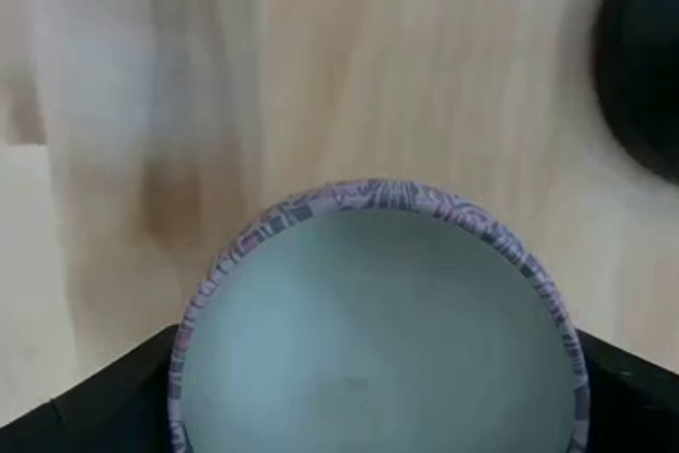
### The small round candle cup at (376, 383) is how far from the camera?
It's roughly 92 mm from the lens.

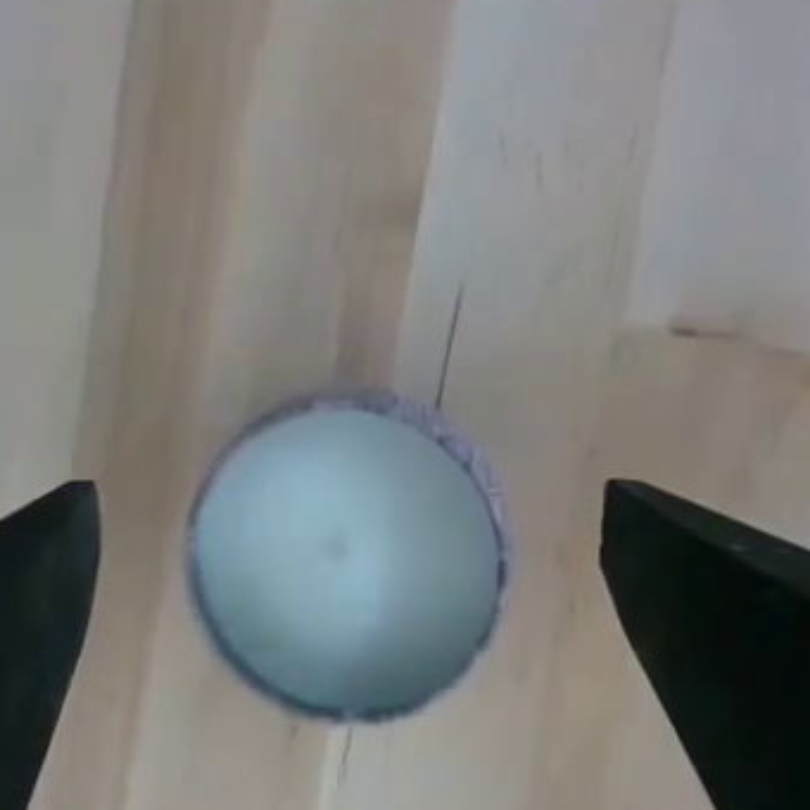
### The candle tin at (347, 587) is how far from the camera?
It's roughly 142 mm from the lens.

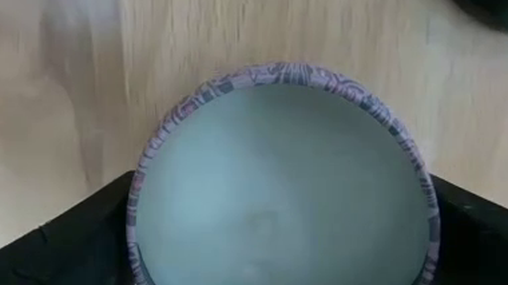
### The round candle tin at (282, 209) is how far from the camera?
It's roughly 93 mm from the lens.

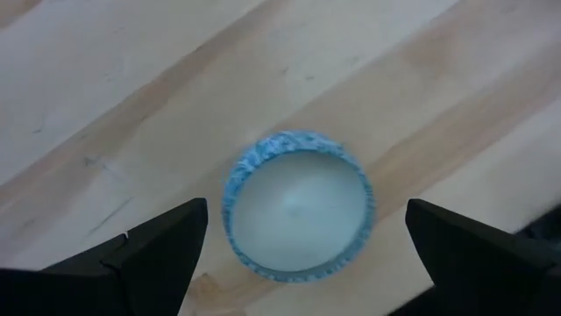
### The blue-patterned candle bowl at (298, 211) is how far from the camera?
It's roughly 109 mm from the lens.

